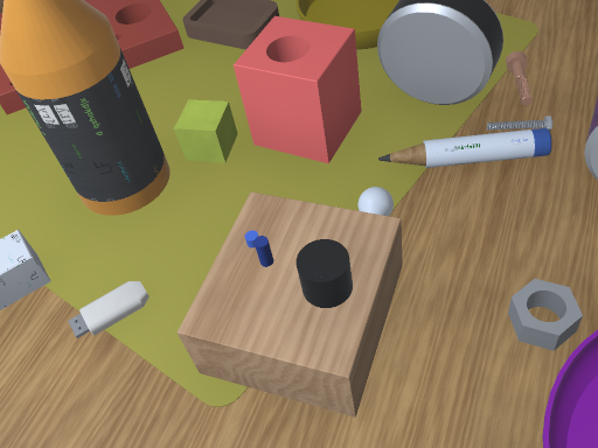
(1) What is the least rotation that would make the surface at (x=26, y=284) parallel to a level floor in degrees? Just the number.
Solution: 90
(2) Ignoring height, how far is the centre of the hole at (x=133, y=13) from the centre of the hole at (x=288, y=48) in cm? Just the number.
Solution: 23
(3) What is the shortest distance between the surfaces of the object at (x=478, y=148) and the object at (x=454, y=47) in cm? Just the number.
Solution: 4
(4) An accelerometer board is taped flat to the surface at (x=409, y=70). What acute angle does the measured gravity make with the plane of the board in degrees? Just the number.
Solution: 0
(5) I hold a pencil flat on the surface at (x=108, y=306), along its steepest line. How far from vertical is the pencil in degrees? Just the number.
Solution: 90
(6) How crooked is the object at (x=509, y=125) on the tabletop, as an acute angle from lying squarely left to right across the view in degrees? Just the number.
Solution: 5
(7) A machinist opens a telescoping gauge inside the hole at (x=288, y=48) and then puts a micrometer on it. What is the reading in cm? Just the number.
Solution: 3
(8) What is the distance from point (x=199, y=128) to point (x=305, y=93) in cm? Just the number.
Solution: 9
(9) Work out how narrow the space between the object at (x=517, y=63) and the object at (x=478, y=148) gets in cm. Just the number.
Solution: 4
